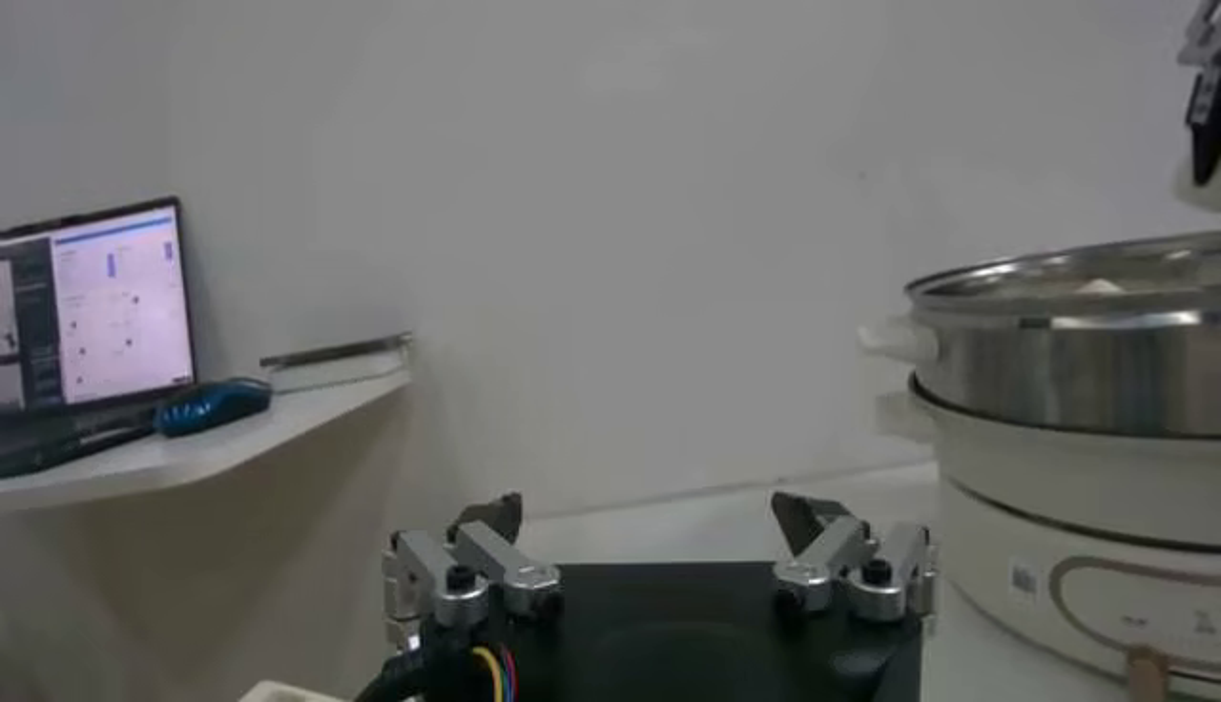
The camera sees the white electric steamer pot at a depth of 0.320 meters.
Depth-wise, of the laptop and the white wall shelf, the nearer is the white wall shelf.
